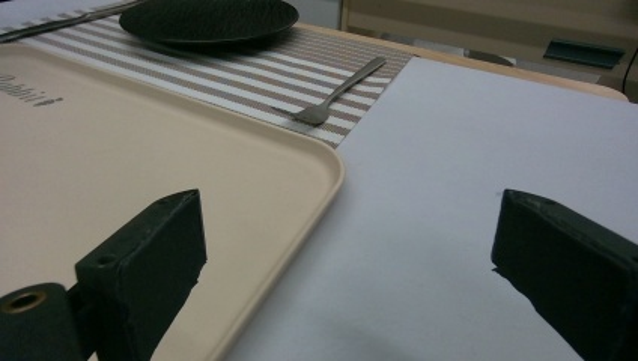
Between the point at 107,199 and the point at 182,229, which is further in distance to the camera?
the point at 107,199

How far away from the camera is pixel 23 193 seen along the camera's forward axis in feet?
0.616

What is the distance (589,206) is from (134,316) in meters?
0.249

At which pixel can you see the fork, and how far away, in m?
(336, 94), 0.292 m

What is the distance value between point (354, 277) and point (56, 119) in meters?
0.251

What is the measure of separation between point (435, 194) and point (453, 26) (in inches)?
51.97

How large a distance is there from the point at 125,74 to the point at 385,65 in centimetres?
26.2

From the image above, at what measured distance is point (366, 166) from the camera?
0.732 ft

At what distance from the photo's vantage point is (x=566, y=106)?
11.97 inches

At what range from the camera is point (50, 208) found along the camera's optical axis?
18.0 centimetres

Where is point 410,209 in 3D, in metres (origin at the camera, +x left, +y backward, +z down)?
(-0.054, -0.194, 0.018)

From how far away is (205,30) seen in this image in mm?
392

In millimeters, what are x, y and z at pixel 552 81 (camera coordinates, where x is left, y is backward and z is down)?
(-278, -385, -116)

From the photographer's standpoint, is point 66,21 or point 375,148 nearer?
point 375,148

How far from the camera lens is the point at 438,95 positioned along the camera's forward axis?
0.306 m

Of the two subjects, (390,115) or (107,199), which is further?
(390,115)

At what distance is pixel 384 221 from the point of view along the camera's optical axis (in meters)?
0.187

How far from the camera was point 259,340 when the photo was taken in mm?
134
